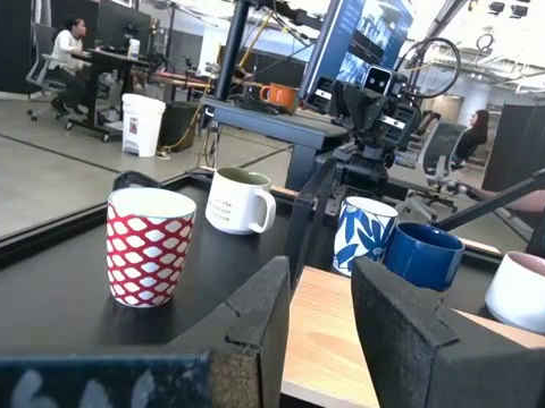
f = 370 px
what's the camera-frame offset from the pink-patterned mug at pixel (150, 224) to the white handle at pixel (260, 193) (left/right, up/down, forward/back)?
Right: 8.3 cm, up: 4.0 cm and forward: 26.5 cm

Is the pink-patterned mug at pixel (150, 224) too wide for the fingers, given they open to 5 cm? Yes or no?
Yes

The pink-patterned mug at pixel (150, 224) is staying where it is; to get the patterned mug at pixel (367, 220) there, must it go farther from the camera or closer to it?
Closer

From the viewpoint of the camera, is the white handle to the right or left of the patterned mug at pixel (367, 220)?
Left

